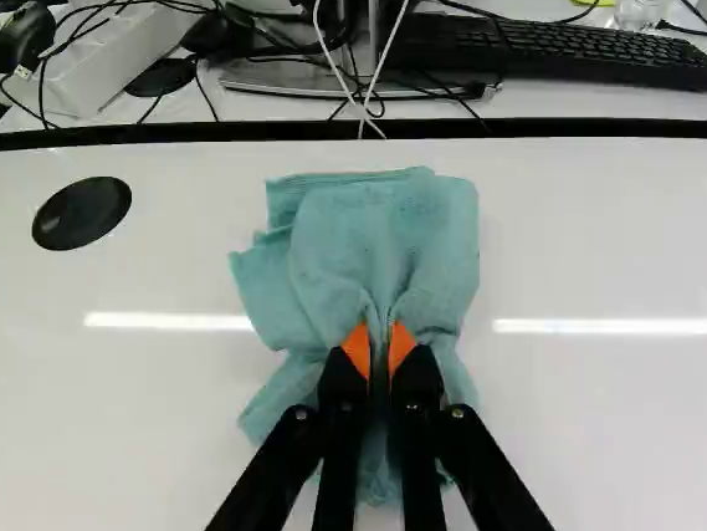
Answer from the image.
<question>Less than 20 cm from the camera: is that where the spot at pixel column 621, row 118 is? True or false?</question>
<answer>False</answer>
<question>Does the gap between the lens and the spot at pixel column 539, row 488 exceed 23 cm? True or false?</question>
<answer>False</answer>
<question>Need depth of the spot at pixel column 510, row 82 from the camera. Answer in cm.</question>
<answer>Looking through the camera, the spot at pixel column 510, row 82 is about 36.7 cm away.</answer>
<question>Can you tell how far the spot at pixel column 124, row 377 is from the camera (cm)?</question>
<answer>Seen from the camera, the spot at pixel column 124, row 377 lies at a depth of 20.9 cm.</answer>
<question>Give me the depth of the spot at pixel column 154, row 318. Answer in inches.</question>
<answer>The spot at pixel column 154, row 318 has a depth from the camera of 9.1 in.</answer>
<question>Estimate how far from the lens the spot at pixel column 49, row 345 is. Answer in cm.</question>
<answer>Relative to the camera, the spot at pixel column 49, row 345 sits at a depth of 22.6 cm.</answer>
